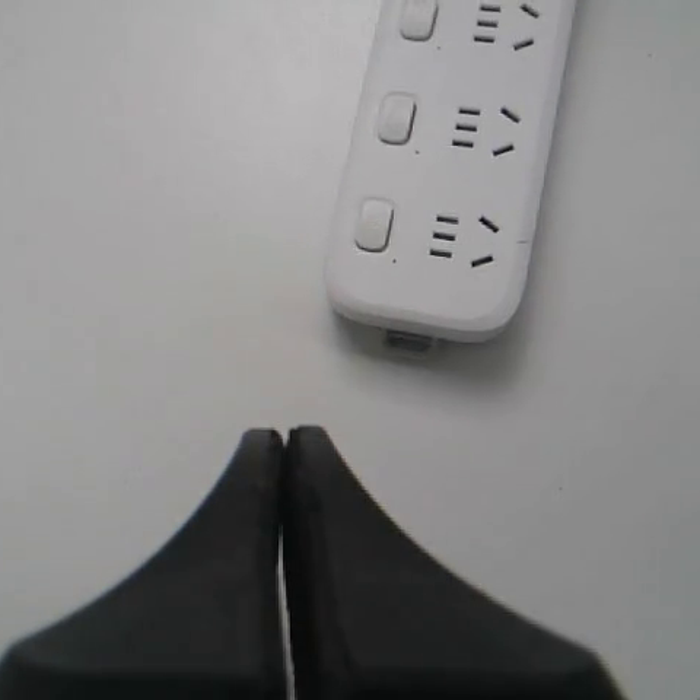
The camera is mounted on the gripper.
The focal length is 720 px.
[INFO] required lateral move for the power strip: Right.
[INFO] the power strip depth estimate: 10.1 in.
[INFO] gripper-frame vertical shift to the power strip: 0.7 in up.
